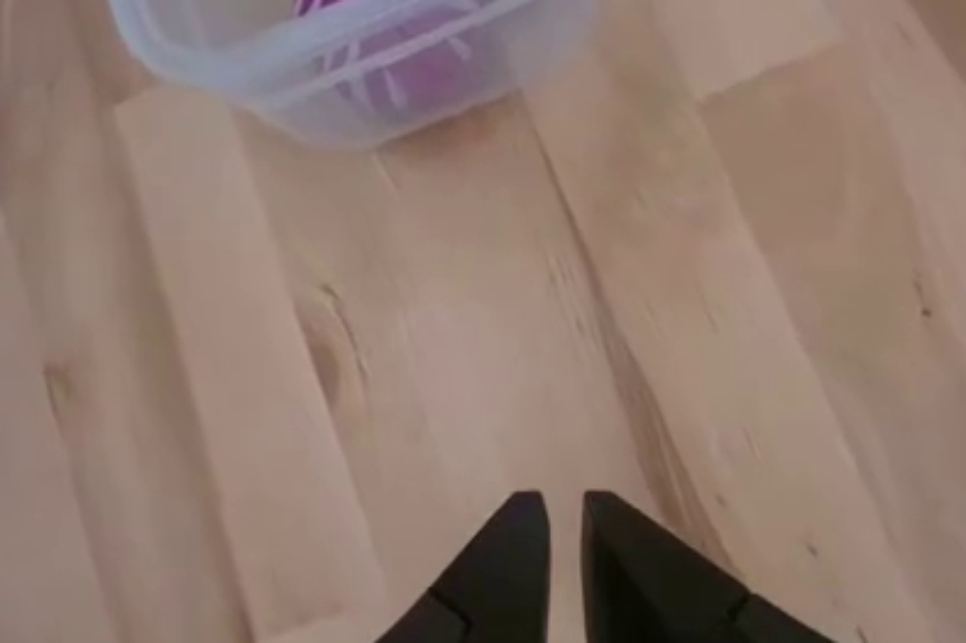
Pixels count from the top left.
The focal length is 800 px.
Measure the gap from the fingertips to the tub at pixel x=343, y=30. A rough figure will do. 5in.
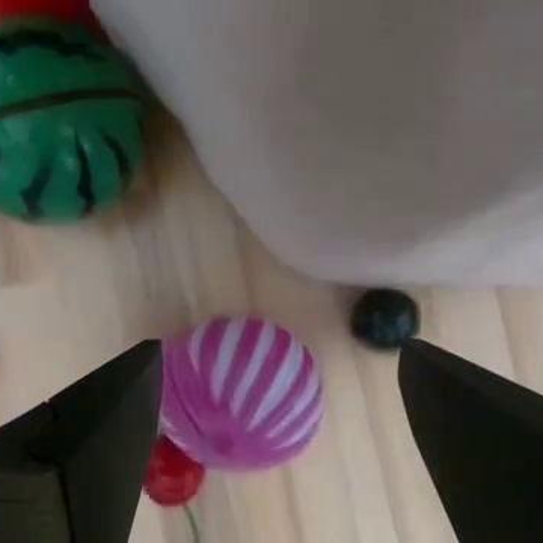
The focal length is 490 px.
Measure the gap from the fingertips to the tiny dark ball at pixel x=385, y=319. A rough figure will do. 3in.
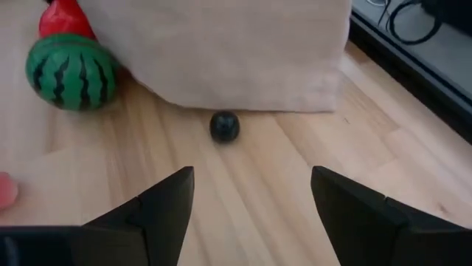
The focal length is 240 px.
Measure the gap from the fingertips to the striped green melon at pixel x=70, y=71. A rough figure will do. 6in.
